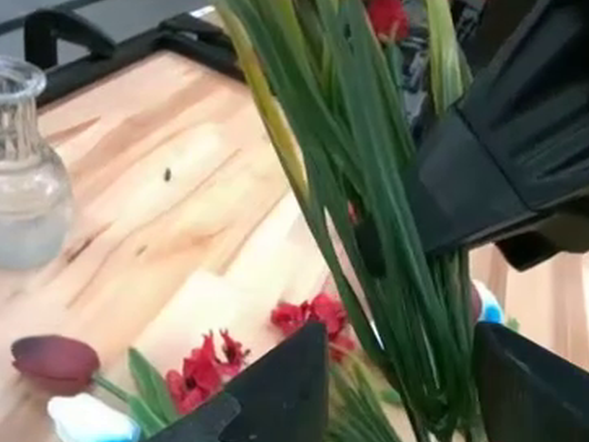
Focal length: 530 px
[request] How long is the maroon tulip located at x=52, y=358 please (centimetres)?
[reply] I make the maroon tulip located at x=52, y=358 about 4.9 cm.
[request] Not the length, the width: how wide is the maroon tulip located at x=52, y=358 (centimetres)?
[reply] Around 3.1 cm across.
